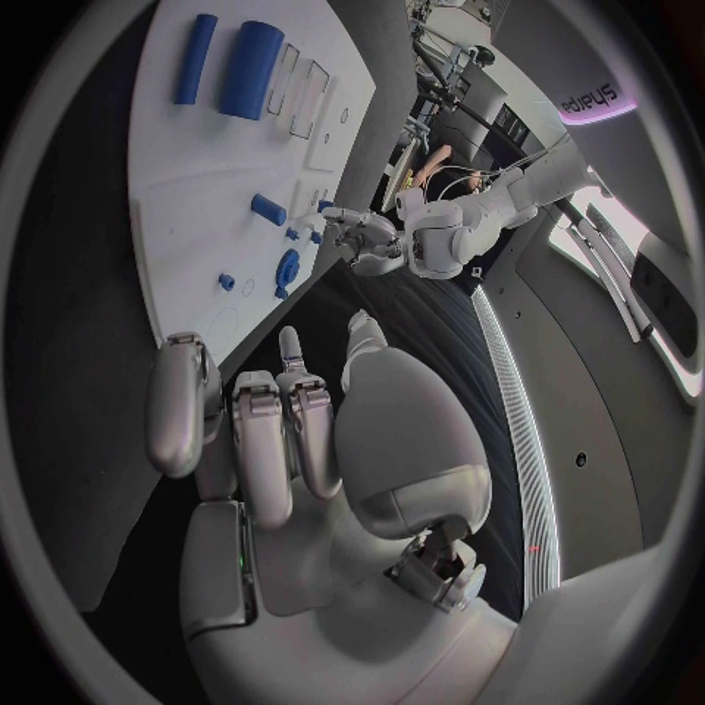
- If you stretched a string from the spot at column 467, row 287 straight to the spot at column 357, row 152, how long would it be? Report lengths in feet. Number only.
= 11.3
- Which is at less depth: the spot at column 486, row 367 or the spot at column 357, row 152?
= spot at column 357, row 152
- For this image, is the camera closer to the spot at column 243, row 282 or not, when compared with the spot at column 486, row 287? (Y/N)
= Y
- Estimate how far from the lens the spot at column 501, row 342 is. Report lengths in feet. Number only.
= 6.4
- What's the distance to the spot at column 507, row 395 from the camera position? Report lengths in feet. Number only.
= 4.9
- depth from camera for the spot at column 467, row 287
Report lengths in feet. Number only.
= 9.9
